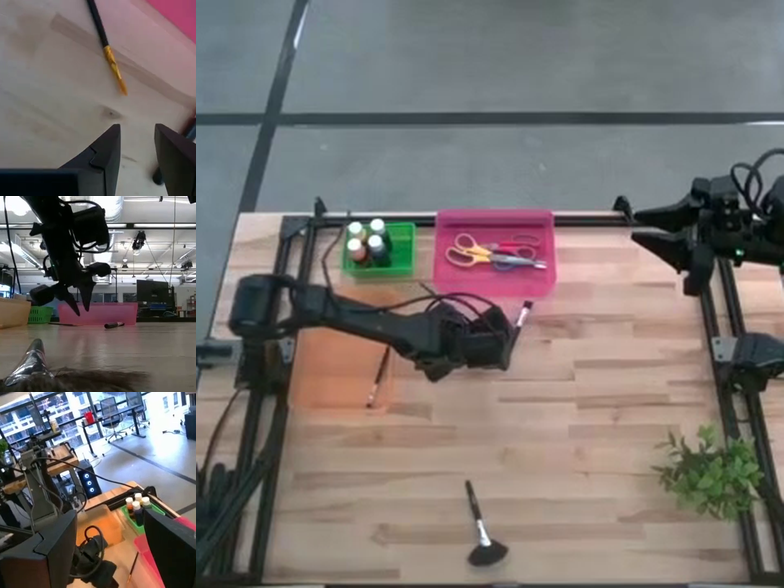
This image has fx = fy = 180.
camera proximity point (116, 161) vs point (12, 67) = Point (116, 161).
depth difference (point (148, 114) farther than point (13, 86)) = 3.3 centimeters.
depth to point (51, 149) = 12.4 centimeters.
